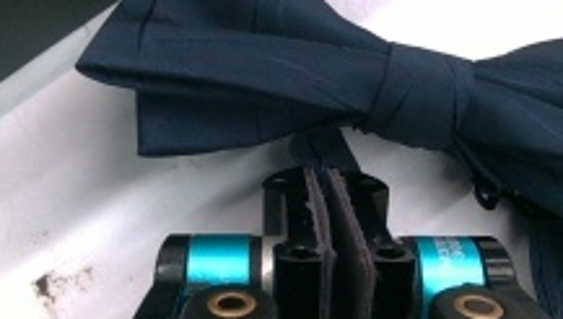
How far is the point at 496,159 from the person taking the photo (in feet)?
0.322

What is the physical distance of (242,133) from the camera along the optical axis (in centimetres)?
9.4

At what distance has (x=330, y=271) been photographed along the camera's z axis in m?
0.077

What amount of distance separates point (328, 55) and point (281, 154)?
0.030m

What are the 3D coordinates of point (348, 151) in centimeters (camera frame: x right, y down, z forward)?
(1.3, -0.1, 10.7)

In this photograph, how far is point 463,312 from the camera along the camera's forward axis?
68mm

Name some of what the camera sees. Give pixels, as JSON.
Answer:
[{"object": "navy bow tie", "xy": [416, 94]}]

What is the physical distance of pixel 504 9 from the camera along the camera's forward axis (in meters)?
0.130

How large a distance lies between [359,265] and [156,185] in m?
0.060

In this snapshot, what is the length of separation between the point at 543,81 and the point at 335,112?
4.3 cm

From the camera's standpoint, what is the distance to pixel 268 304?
0.066 meters

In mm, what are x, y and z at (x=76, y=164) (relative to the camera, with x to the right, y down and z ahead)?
(-45, 1, 122)

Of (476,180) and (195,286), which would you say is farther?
(476,180)

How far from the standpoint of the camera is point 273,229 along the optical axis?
0.299ft

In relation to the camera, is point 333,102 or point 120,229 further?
point 120,229

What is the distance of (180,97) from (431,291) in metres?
0.049

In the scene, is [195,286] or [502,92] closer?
[195,286]

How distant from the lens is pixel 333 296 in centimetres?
8.0
